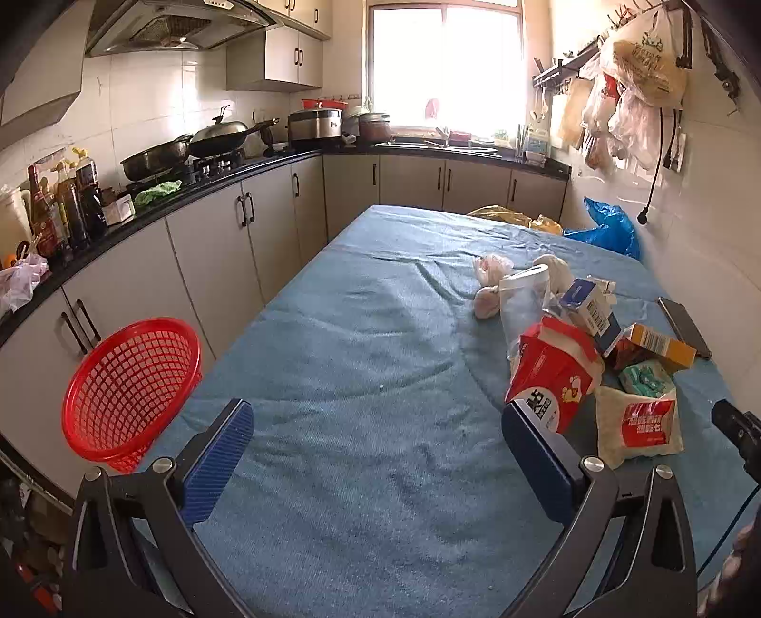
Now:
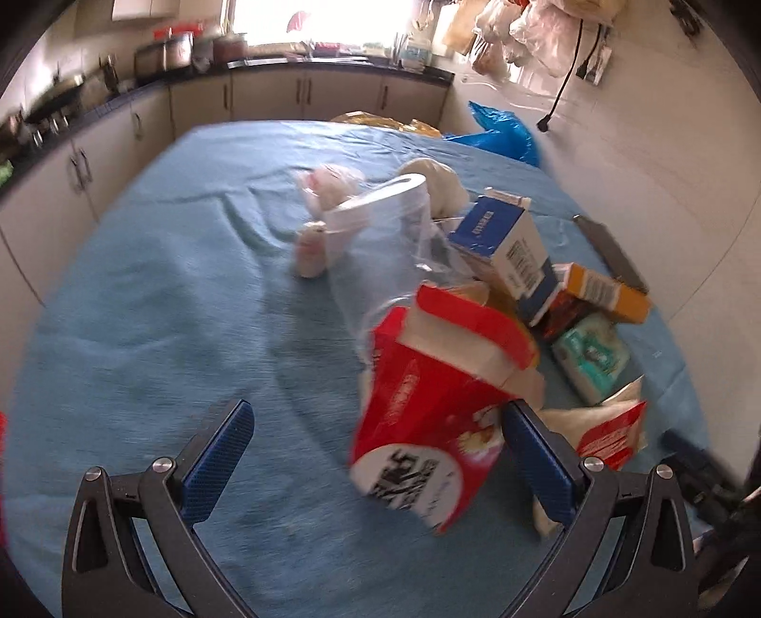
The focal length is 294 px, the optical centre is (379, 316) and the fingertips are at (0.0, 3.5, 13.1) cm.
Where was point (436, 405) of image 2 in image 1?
[554, 369]
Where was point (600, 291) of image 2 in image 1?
[654, 342]
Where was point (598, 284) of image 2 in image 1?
[653, 338]
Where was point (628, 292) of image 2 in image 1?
[675, 344]
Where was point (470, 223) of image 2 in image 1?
[570, 292]
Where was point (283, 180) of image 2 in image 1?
[456, 259]
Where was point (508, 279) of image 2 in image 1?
[588, 321]
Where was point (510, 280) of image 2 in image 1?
[589, 322]
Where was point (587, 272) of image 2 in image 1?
[645, 328]
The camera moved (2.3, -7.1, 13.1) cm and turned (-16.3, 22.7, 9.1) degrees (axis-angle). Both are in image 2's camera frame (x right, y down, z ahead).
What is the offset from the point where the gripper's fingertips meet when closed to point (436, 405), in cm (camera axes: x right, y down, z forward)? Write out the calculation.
In image 1: (554, 369)
Lens distortion: noticeable, but triangulation still works here
Corrected for the turn = (554, 369) rotated by (16.3, -22.7, -9.1) degrees = (419, 266)
Disparity in y = 266 - 405 = -139 px
Pixels from centre = 266 - 316 = -50 px
Depth = (focal length · move down - pixels from centre · move ahead) / disparity = (294 · (-7.1) - (-50) · 13.1) / (-139) = (-2087.4 - (-655)) / (-139) = -1432.4 / (-139) = 10.3 cm
Right of the camera ≈ 2.1 cm
Down from the camera ≈ 3.3 cm
Offset = (right, down, depth) - fingertips = (2.1, 3.3, 10.3) - (0.0, 3.5, 13.1) = (2.1, -0.2, -2.8) cm
Between the fingers? maybe
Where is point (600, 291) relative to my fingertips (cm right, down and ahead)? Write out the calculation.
In image 1: (654, 342)
Lens distortion: too large to triangulate
Depth by eye ≈ 19.3 cm
Right of the camera ≈ 18.5 cm
Down from the camera ≈ -2.1 cm
Offset = (right, down, depth) - fingertips = (18.5, -2.1, 19.3) - (0.0, 3.5, 13.1) = (18.5, -5.6, 6.2) cm
Between the fingers? no
